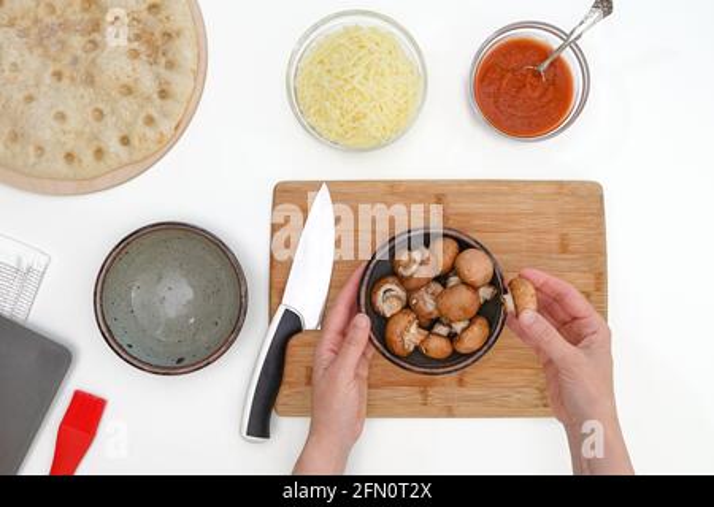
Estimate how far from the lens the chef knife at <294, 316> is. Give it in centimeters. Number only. 105.7
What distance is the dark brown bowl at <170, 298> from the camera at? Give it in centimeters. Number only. 107.7
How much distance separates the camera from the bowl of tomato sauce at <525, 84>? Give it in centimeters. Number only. 105.7
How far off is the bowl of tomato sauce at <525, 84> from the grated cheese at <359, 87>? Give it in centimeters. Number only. 18.2
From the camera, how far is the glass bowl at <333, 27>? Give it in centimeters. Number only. 108.1
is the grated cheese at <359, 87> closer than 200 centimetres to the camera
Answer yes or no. yes
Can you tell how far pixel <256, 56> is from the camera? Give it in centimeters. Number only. 108.9
